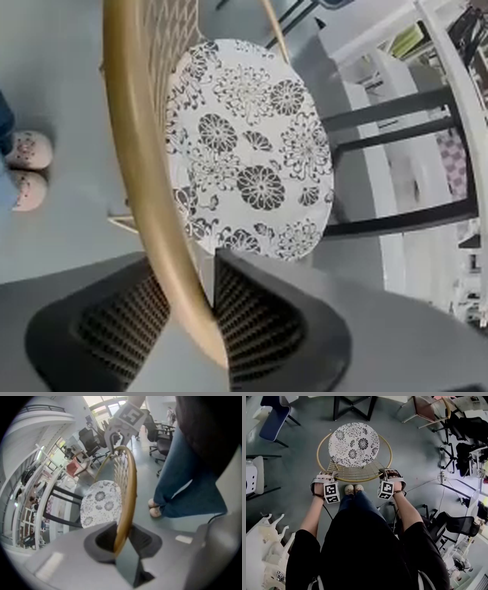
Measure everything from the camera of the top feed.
the point at (185,164) distance from viewpoint:
322 millimetres.
more distant: the point at (225,25) or the cushion near (250,145):
The point at (225,25).
distance between the cushion near (250,145) and the point at (309,61):
1230 millimetres.
the point at (244,110) distance to camera:
420 millimetres.
distance the point at (244,110) to the point at (185,164):
175 millimetres.
the point at (403,168) camera range:
2425 millimetres.
